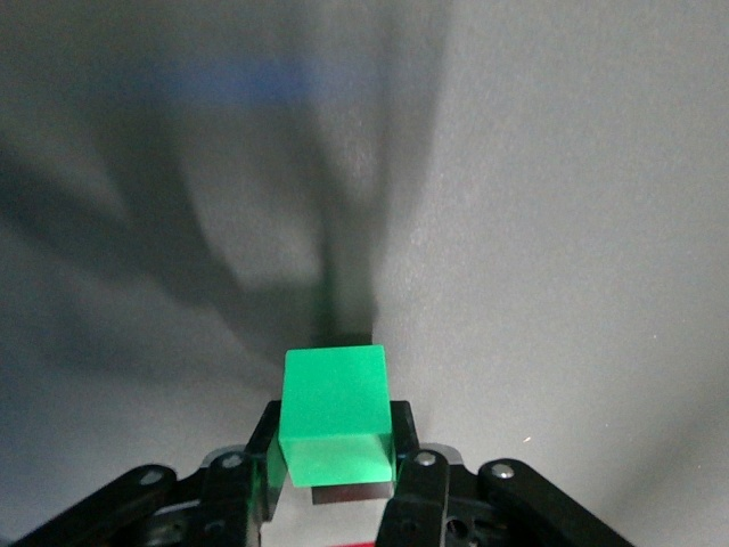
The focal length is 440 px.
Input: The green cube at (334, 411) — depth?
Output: 5.2 inches
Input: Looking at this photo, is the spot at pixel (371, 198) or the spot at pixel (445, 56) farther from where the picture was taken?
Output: The spot at pixel (371, 198)
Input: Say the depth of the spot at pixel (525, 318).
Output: 7.0 inches
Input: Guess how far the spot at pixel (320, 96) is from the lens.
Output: 4.4 inches
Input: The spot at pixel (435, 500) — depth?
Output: 3.7 inches
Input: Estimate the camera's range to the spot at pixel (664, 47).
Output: 4.5 inches
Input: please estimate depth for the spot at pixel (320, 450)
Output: 5.1 inches
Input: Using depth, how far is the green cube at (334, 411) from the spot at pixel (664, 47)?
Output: 5.3 inches
